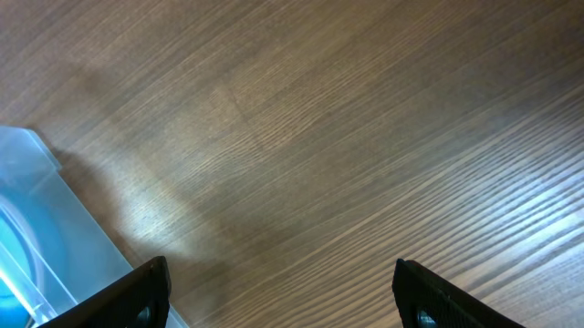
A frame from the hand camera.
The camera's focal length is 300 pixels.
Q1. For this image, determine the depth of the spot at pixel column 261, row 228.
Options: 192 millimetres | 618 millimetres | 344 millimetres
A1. 344 millimetres

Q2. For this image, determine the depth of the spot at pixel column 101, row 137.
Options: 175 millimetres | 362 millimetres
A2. 362 millimetres

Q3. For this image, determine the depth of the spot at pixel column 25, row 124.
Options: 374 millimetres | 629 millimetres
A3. 374 millimetres

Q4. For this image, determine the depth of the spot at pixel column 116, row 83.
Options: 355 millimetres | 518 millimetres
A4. 355 millimetres

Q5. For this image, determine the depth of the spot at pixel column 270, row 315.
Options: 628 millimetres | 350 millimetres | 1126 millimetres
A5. 350 millimetres

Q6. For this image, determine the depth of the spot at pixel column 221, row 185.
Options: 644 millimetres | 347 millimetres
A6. 347 millimetres

